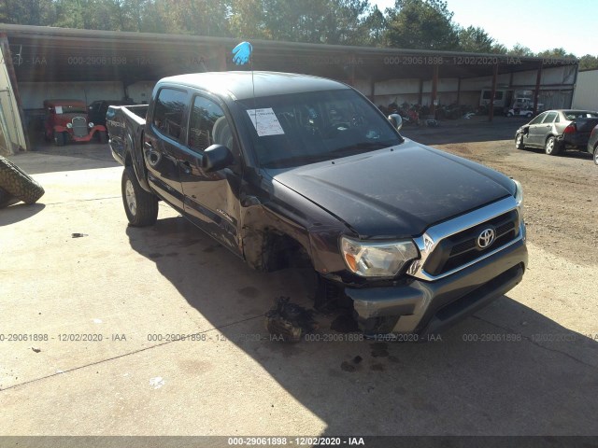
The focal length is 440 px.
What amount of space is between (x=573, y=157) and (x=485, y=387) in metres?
12.7

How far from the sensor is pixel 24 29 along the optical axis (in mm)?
13461

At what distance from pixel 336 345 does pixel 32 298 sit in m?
2.90

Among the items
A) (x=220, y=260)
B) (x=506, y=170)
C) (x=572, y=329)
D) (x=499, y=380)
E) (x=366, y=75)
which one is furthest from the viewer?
(x=366, y=75)

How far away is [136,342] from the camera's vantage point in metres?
3.41

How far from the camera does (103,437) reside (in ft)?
8.13

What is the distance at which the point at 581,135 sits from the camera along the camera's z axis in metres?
12.7

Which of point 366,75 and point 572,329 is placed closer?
point 572,329

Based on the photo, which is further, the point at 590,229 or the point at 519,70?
the point at 519,70

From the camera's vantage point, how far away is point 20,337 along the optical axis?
11.4 ft

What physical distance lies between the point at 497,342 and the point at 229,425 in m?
2.08

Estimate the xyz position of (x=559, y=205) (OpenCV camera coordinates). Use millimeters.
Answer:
(4197, -294, 7094)

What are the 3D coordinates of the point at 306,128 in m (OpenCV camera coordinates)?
(0.07, -0.82, 3.75)

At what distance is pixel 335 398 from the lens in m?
2.76

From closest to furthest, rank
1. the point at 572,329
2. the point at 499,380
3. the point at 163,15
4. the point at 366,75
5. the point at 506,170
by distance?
the point at 499,380 → the point at 572,329 → the point at 506,170 → the point at 366,75 → the point at 163,15

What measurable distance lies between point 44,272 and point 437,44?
54082 mm

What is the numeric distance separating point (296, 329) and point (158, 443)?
1230 mm

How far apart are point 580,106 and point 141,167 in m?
41.1

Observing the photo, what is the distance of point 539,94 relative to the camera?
119ft

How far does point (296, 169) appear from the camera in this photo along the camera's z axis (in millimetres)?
3307

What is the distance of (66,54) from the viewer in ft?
60.7

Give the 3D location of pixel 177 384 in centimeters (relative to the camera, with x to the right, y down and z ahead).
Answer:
(-81, 106, 292)

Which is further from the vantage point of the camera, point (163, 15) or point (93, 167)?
point (163, 15)
